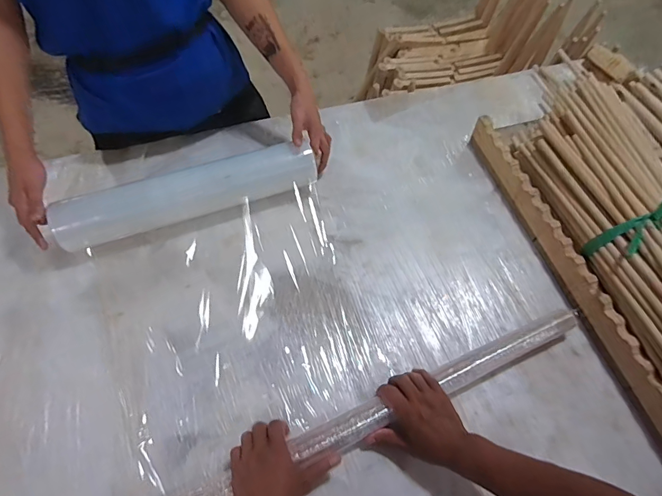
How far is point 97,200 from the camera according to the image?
76.7 centimetres

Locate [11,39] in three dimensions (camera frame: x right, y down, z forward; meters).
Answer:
(-0.540, -0.349, 0.724)

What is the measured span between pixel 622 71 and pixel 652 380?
73.6cm

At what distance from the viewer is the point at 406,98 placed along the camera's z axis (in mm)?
1092

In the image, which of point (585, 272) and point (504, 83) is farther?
point (504, 83)

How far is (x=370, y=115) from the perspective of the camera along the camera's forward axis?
1064 millimetres

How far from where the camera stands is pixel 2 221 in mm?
856

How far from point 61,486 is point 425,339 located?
0.62 metres

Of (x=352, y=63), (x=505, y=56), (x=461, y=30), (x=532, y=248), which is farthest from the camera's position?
(x=352, y=63)

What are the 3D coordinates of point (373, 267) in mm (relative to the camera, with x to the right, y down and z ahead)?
(84, 41, 804)

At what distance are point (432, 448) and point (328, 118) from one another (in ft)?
2.60

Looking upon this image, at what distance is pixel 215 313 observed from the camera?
74.3cm

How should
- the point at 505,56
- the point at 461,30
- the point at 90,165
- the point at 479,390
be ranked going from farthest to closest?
1. the point at 461,30
2. the point at 505,56
3. the point at 90,165
4. the point at 479,390

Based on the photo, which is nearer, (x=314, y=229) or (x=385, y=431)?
(x=385, y=431)

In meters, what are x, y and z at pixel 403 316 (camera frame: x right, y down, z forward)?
(0.136, 0.130, 0.750)

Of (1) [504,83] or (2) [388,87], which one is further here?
(2) [388,87]

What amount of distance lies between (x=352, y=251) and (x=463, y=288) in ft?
0.75

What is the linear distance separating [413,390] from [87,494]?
51.5 centimetres

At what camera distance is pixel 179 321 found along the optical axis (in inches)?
29.00

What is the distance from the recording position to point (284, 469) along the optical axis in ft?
1.81

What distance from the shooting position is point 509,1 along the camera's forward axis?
1613 millimetres

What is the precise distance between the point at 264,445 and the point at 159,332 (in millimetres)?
293

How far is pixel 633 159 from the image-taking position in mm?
773
